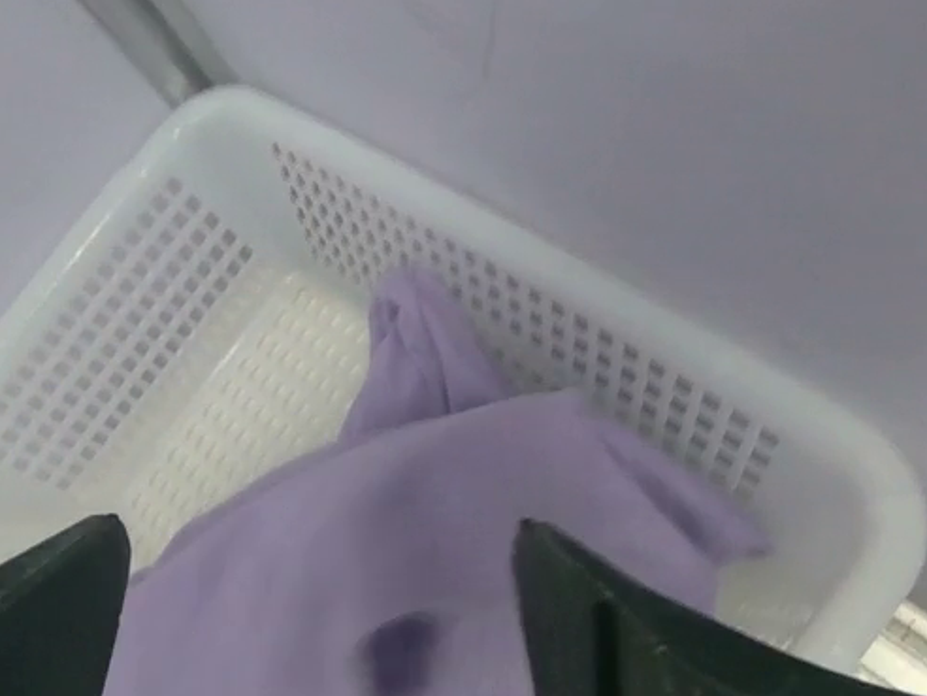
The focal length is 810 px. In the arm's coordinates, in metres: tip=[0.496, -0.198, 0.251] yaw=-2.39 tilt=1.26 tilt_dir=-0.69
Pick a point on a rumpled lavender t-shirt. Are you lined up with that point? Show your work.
Rumpled lavender t-shirt: pixel (445, 502)
Going straight down, the gripper lands at: (502, 634)
Offset right in the picture ~ -0.016 m
Offset up in the picture ~ 0.047 m
Picture right, in the arm's axes = (cos(yaw), sin(yaw)) = (cos(-2.39), sin(-2.39)) = (-0.731, -0.683)
Picture up, in the arm's axes = (-sin(yaw), cos(yaw)) = (0.683, -0.731)
Move = offset right * picture right + offset up * picture up = -0.016 * (-0.731, -0.683) + 0.047 * (0.683, -0.731) = (0.044, -0.023) m
New position = tip + move = (0.496, -0.198) + (0.044, -0.023) = (0.540, -0.221) m
Distance to move = sqrt(0.044**2 + (-0.023)**2) = 0.050 m
Lined up (within 0.02 m)? 0.050 >= 0.02, so no
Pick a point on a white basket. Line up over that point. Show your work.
White basket: pixel (127, 312)
Going straight down, the gripper lands at: (502, 634)
Offset right in the picture ~ -0.175 m
Offset up in the picture ~ 0.162 m
Picture right, in the arm's axes = (cos(yaw), sin(yaw)) = (cos(-2.39), sin(-2.39)) = (-0.731, -0.683)
Picture up, in the arm's axes = (-sin(yaw), cos(yaw)) = (0.683, -0.731)
Move = offset right * picture right + offset up * picture up = -0.175 * (-0.731, -0.683) + 0.162 * (0.683, -0.731) = (0.239, 0.001) m
New position = tip + move = (0.496, -0.198) + (0.239, 0.001) = (0.735, -0.197) m
Distance to move = sqrt(0.239**2 + 0.001**2) = 0.239 m
Already lined up (within 0.02 m)? 0.239 >= 0.02, so no
